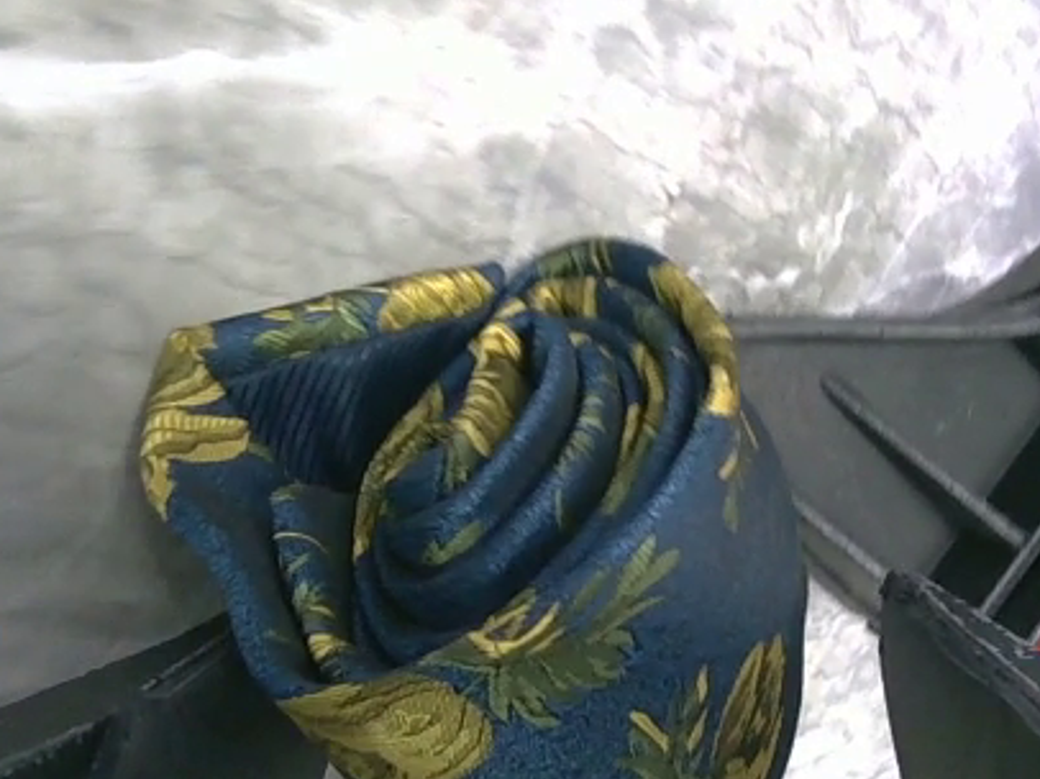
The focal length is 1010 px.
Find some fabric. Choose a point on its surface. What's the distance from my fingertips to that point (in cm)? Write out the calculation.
Where the fingertips would meet: pixel (615, 587), depth ≈ 14.9 cm
Fabric: pixel (485, 506), depth ≈ 11.2 cm
Forward = object depth - fingertip depth = 11.2 - 14.9 = -3.7 cm
Right of the fingertips ≈ -1.3 cm
Down from the fingertips ≈ -1.3 cm
Straight-line distance = sqrt(forward^2 + right^2 + down^2) = sqrt((-3.7)^2 + (-1.3)^2 + (-1.3)^2) = 4.1 cm
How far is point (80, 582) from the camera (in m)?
0.13
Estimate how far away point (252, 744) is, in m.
0.11
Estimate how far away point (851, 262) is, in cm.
23.5
